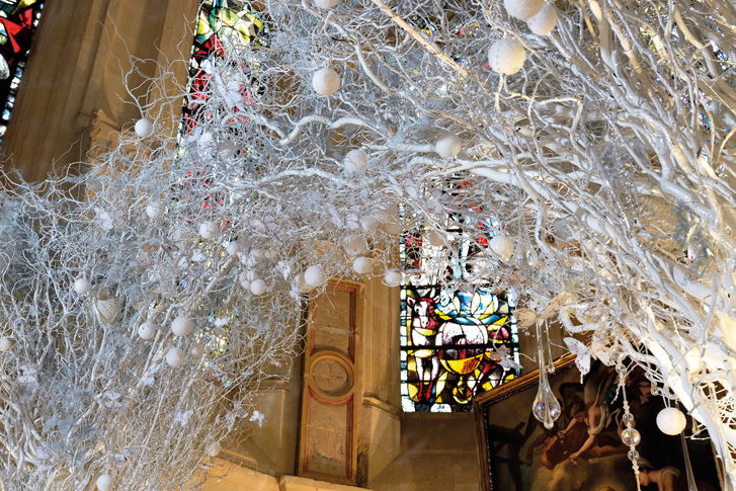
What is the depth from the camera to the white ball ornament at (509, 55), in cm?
221.1
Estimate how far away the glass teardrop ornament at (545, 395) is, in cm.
266.2
